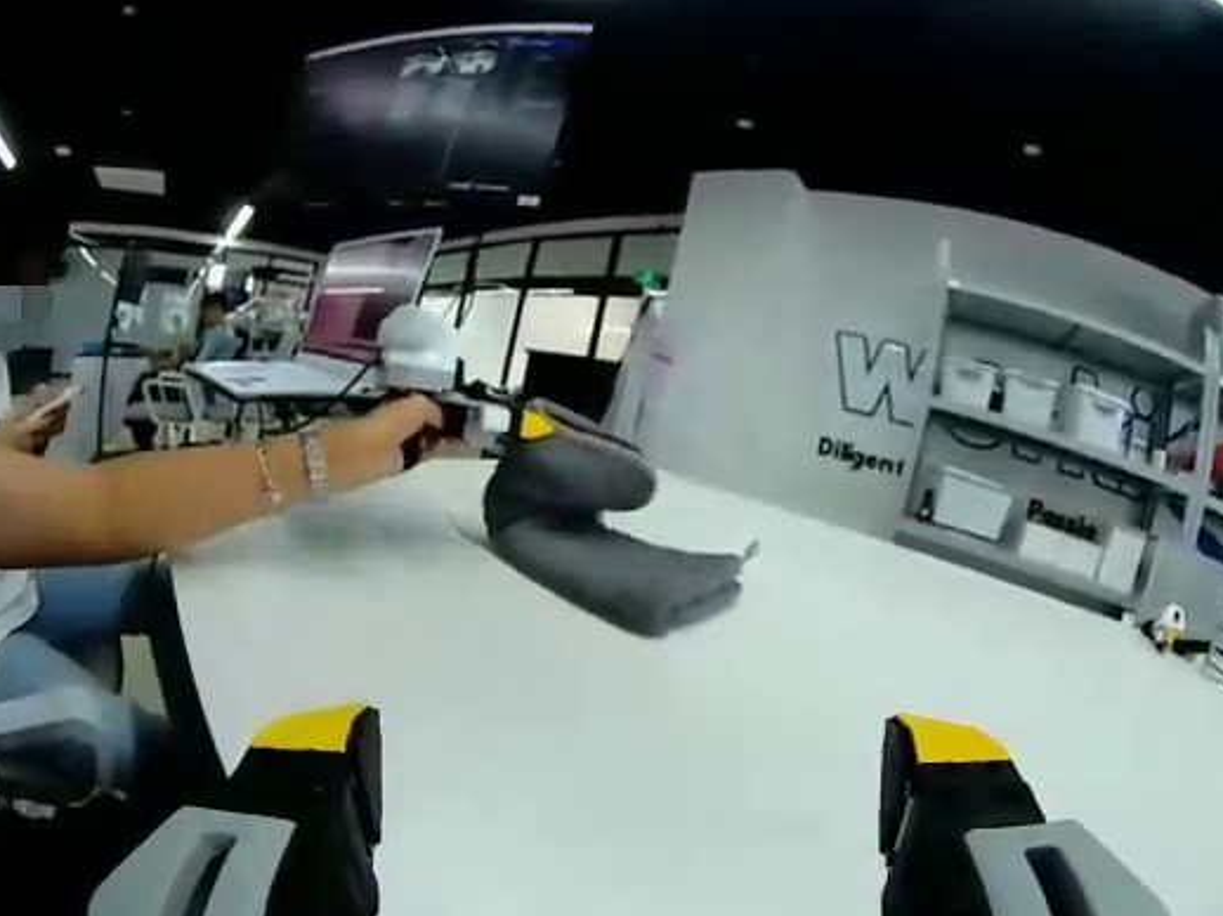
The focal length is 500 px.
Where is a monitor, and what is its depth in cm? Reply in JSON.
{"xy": [374, 275], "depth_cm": 69.0}
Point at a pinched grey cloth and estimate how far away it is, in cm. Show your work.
Position in the image: (553, 487)
Endpoints: (501, 464), (732, 603)
Apparent size = √((732 - 501)² + (603 - 464)²) = 270 px
Real size ≈ 27.7 cm
Distance from the camera = focal length × real size / apparent size = 500 × 27.7 / 270 = 51.3 cm
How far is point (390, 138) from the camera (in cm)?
59.1
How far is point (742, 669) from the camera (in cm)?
36.2
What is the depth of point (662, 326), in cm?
306.9
